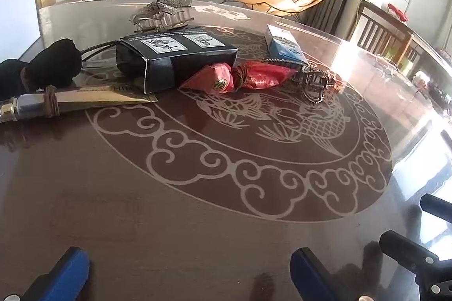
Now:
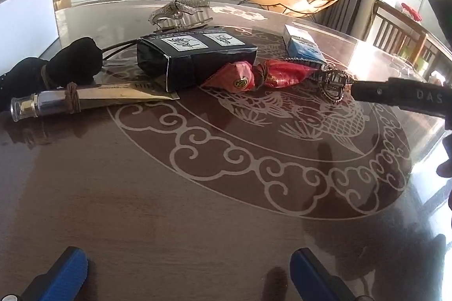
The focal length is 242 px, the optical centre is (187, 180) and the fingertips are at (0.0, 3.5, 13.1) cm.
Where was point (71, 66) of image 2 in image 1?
[50, 69]
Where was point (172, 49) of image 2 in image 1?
[151, 51]
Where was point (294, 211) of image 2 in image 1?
[271, 215]
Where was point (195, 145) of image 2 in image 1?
[172, 149]
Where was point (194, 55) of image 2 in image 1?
[173, 57]
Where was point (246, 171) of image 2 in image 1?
[222, 175]
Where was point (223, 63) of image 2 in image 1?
[202, 66]
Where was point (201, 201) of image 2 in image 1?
[178, 206]
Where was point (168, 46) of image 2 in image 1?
[147, 48]
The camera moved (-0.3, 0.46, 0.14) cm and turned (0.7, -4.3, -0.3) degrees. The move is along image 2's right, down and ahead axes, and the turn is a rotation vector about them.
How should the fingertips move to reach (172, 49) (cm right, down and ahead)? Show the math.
Same point in image 1: (151, 51)
Lens distortion: too large to triangulate
Estimated depth ≈ 18.2 cm
Right of the camera ≈ -1.2 cm
Down from the camera ≈ -11.0 cm
From the fingertips = (right, down, depth) − fingertips = (-1.2, -11.0, 18.2) − (0.0, 3.5, 13.1) = (-1.2, -14.5, 5.1) cm
Would the fingertips close on that exact spot? no
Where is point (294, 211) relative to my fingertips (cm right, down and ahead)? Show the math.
Same point in image 1: (271, 215)
Lens distortion: small
Without the rotation = (271, 215) rotated by (-0.7, 4.3, 0.3) degrees = (292, 220)
Parallax in y = 220 − 211 = 9 px, too small to triangulate
Estimated depth ≈ 14.0 cm
Right of the camera ≈ 6.7 cm
Down from the camera ≈ 2.0 cm
From the fingertips = (right, down, depth) − fingertips = (6.7, 2.0, 14.0) − (0.0, 3.5, 13.1) = (6.7, -1.5, 0.9) cm
Would the fingertips close on that exact spot? no
